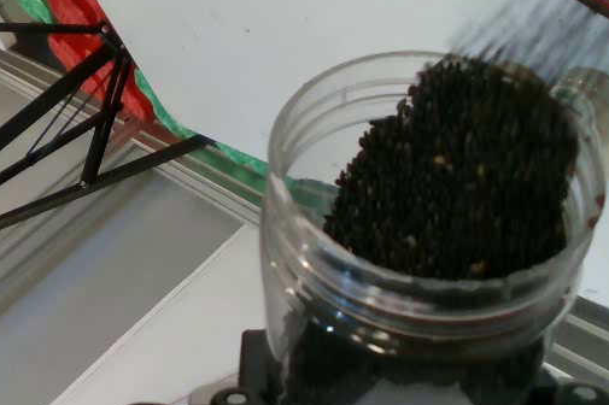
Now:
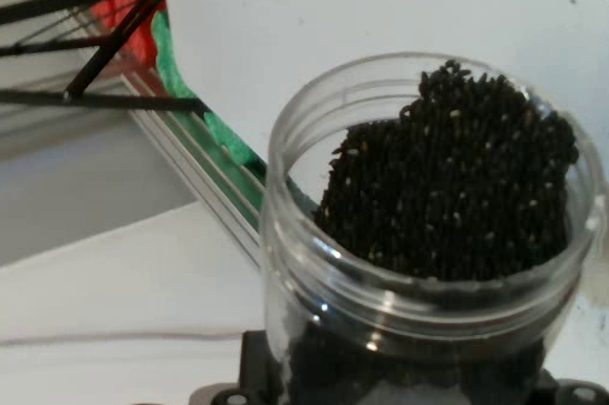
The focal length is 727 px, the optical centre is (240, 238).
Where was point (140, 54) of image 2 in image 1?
[139, 112]
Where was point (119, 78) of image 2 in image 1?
[131, 142]
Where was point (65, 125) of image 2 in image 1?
[102, 205]
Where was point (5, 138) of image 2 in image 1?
[55, 240]
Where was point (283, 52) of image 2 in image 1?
[245, 64]
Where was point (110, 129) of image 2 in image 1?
[142, 191]
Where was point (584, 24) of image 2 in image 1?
out of view
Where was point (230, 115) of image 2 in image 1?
[231, 137]
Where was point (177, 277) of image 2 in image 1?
[253, 303]
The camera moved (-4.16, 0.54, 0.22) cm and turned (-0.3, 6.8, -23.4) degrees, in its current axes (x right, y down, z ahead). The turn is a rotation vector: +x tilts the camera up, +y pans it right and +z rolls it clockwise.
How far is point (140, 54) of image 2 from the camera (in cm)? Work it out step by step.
In image 1: (139, 112)
Lens distortion: small
Without the rotation = (139, 112) rotated by (0.3, -6.8, 23.4) degrees = (112, 58)
Shift in x = 112 - 140 = -28 px
Pixels from centre = 112 - 240 = -128 px
Depth = (focal length * move right - pixels from centre * move ahead) / shift = (727 * (-4.16) - (-128) * 0.22) / (-28) = (-3024.32 - (-28.16)) / (-28) = -2996.16 / (-28) = 107.0 cm
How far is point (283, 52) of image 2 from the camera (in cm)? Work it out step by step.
In image 1: (245, 64)
Lens distortion: small
Without the rotation = (245, 64) rotated by (0.3, -6.8, 23.4) degrees = (231, 59)
Shift in x = 231 - 283 = -52 px
Pixels from centre = 231 - 240 = -9 px
Depth = (focal length * move right - pixels from centre * move ahead) / shift = (727 * (-4.16) - (-9) * 0.22) / (-52) = (-3024.32 - (-1.98)) / (-52) = -3022.34 / (-52) = 58.1 cm
